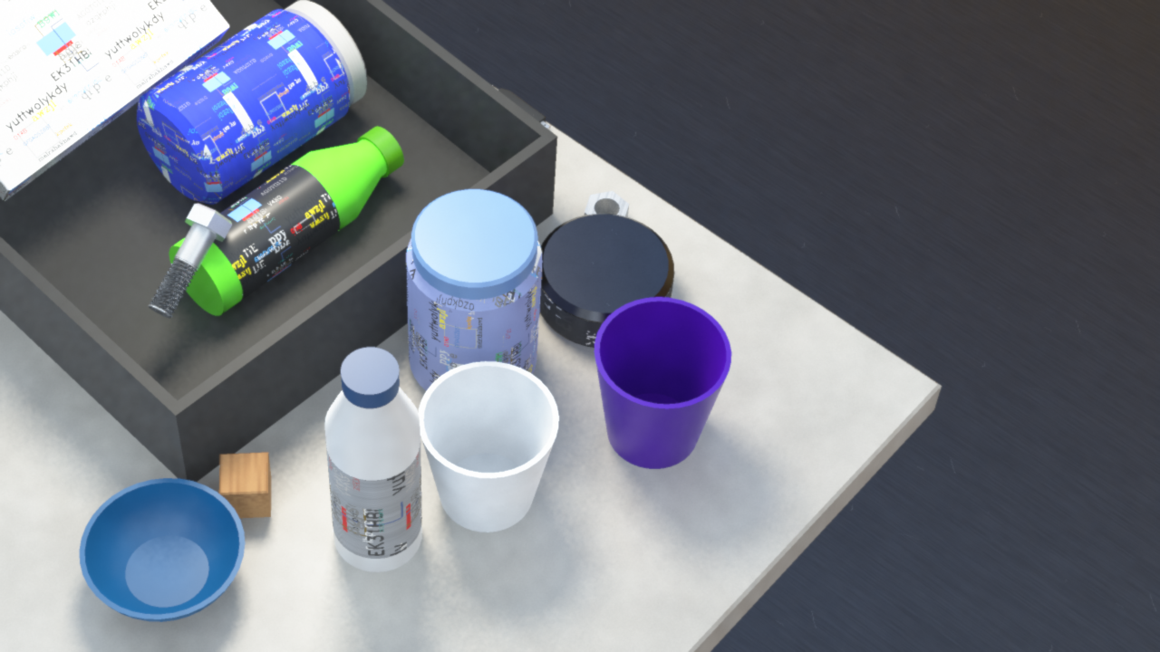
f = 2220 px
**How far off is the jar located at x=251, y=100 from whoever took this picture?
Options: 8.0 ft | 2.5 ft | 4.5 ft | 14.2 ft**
4.5 ft

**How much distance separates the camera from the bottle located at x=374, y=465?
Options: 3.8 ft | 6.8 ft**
3.8 ft

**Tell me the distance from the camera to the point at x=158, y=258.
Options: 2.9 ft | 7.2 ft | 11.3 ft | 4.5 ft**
4.5 ft

